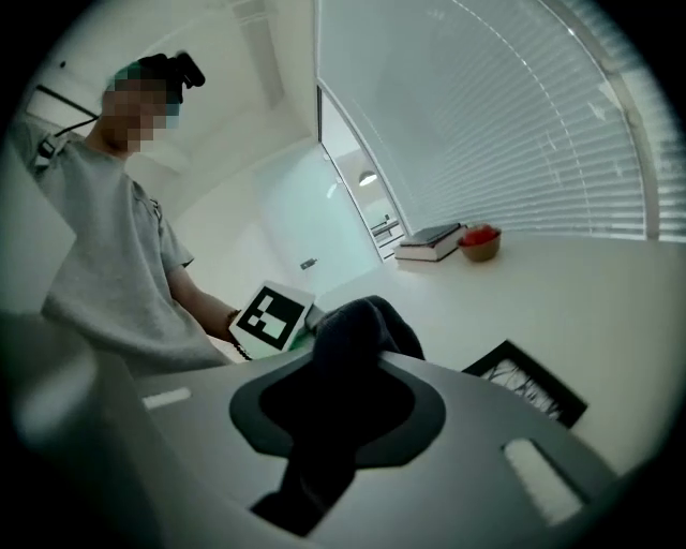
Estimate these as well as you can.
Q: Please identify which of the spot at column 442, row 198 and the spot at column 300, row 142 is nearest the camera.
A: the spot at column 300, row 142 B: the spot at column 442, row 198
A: B: the spot at column 442, row 198
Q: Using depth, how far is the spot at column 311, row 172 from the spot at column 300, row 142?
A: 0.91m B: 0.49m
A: B: 0.49m
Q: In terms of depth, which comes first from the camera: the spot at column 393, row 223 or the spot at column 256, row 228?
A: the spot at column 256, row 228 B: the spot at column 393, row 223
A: A: the spot at column 256, row 228
